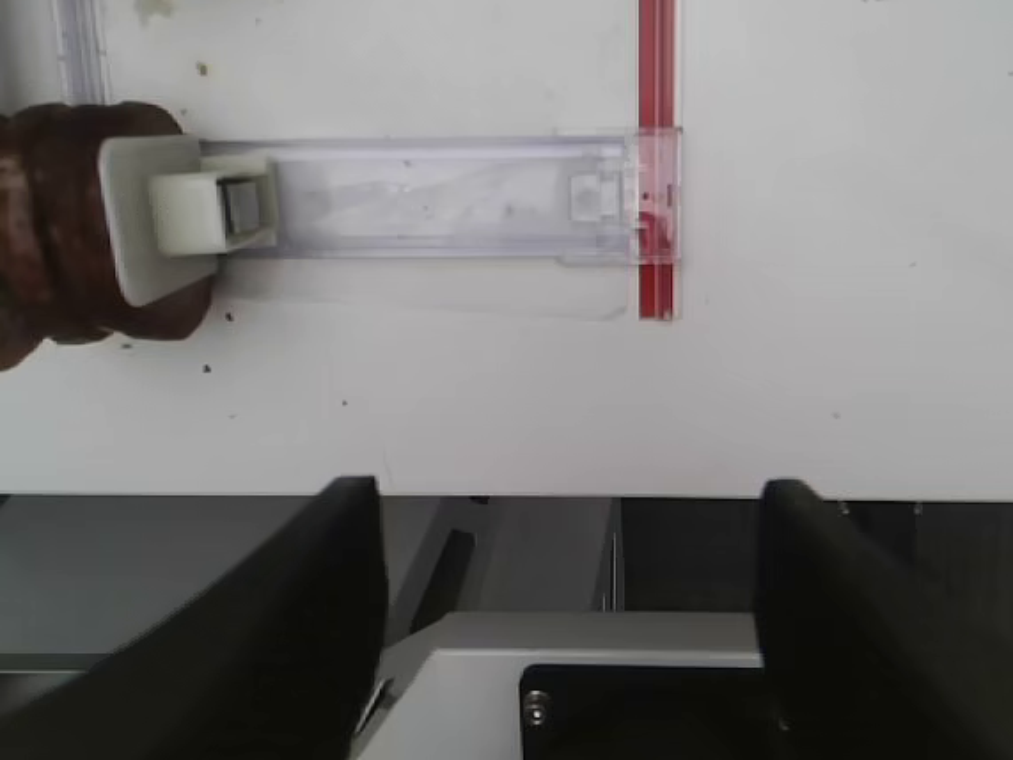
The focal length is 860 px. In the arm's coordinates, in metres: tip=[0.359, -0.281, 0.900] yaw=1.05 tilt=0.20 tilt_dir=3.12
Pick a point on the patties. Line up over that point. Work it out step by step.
Patties: pixel (54, 228)
Spot straight below the gripper: (614, 321)
Gap right in the picture ≈ -0.128 m
Gap up in the picture ≈ 0.032 m
Picture right, in the arm's axes = (cos(yaw), sin(yaw)) = (cos(1.05), sin(1.05)) = (0.498, 0.867)
Picture up, in the arm's axes = (-sin(yaw), cos(yaw)) = (-0.867, 0.498)
Move = gap right · picture right + gap up · picture up = -0.128 · (0.498, 0.867) + 0.032 · (-0.867, 0.498) = (-0.091, -0.095) m
Target = tip + move = (0.359, -0.281) + (-0.091, -0.095) = (0.268, -0.376) m
Length of the move = √((-0.091)² + (-0.095)²) = 0.132 m
Lined up before moving (within 0.02 m)? 0.132 ≥ 0.02, so no
